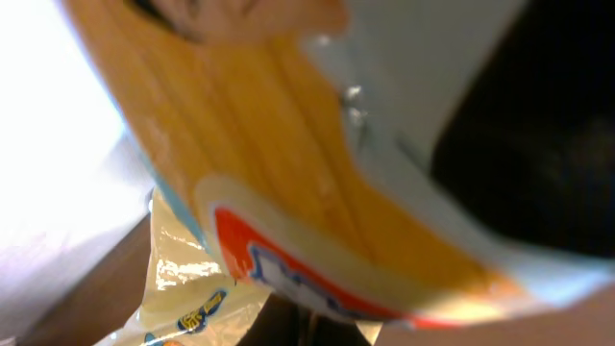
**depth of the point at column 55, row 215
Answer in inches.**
14.2

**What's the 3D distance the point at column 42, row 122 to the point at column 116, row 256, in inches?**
13.4

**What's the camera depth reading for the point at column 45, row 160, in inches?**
10.9

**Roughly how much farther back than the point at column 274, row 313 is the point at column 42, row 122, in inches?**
7.0

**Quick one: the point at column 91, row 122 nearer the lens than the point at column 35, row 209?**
Yes

